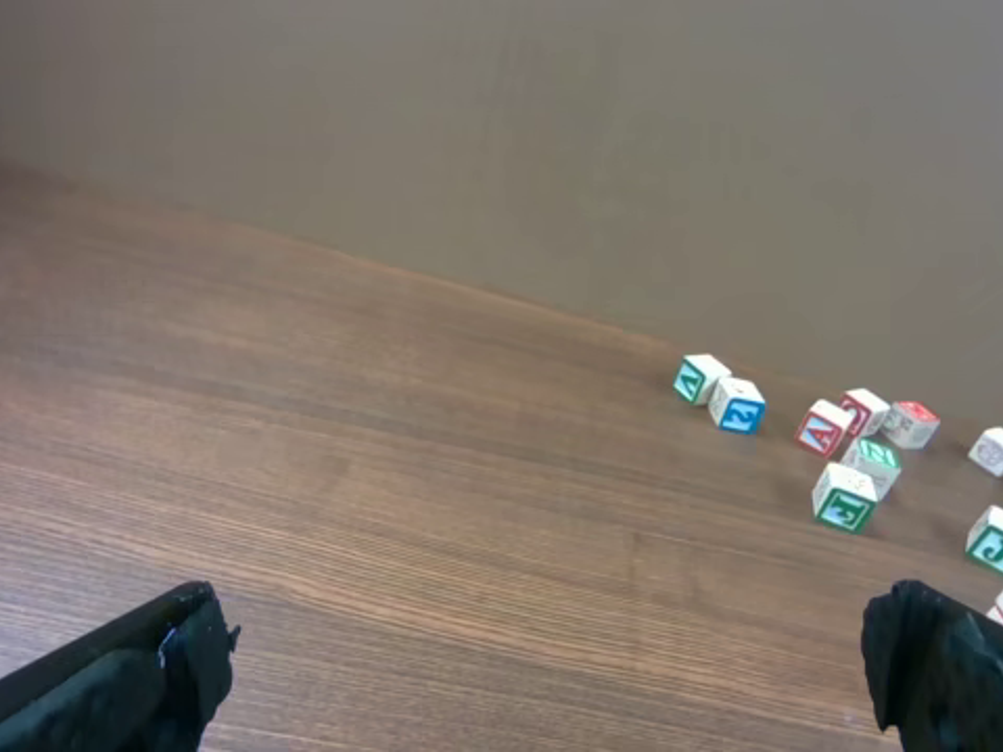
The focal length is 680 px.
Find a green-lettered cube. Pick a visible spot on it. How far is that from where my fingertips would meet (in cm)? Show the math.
Where the fingertips would meet: pixel (553, 617), depth: about 9.5 cm
Green-lettered cube: pixel (845, 489), depth: about 43.9 cm
Ahead = object depth - fingertip depth = 43.9 - 9.5 = 34.4 cm
Right of the fingertips: about 18.6 cm
Down from the fingertips: about 3.9 cm
Total distance = sqrt(ahead^2 + right^2 + down^2) = sqrt(34.4^2 + 18.6^2 + 3.9^2) = 39.3 cm
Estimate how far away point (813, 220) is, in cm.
57.9
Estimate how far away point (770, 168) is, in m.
0.56
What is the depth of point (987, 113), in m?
0.53
